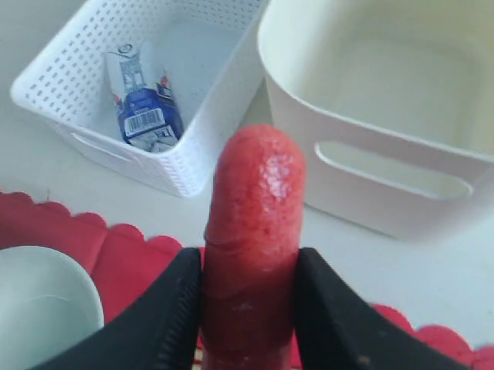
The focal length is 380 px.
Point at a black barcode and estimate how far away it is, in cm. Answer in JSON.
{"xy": [146, 121], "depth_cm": 30.9}
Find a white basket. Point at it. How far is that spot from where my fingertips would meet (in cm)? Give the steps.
Where the fingertips would meet: at (249, 276), depth: about 12.0 cm
White basket: at (167, 173), depth: about 27.2 cm
Ahead = object depth - fingertip depth = 27.2 - 12.0 = 15.2 cm
Right of the fingertips: about -5.7 cm
Down from the fingertips: about -3.1 cm
Straight-line distance = sqrt(ahead^2 + right^2 + down^2) = sqrt(15.2^2 + (-5.7)^2 + (-3.1)^2) = 16.5 cm
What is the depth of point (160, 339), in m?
0.066
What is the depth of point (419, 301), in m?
0.273
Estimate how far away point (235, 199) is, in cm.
9.3
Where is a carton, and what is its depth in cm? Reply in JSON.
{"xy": [138, 85], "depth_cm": 32.5}
